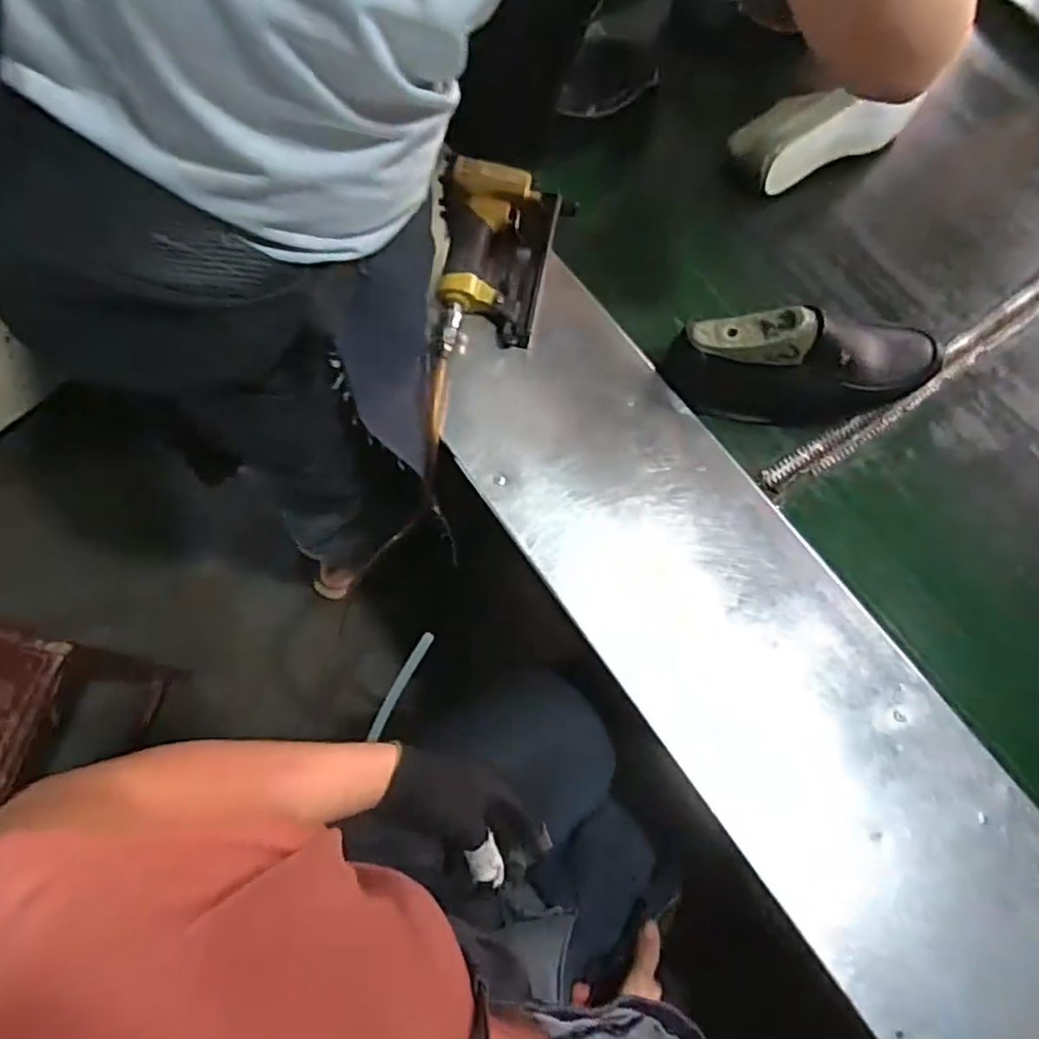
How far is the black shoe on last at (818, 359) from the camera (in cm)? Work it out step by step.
Edge pixels: (660, 365), (942, 365)
Real size ≈ 27.9 cm
Size in the image = 942 - 660 = 282 px
Focal length ≈ 660 px
Distance = focal length × real size / size in the image = 660 × 27.9 / 282 = 65.3 cm
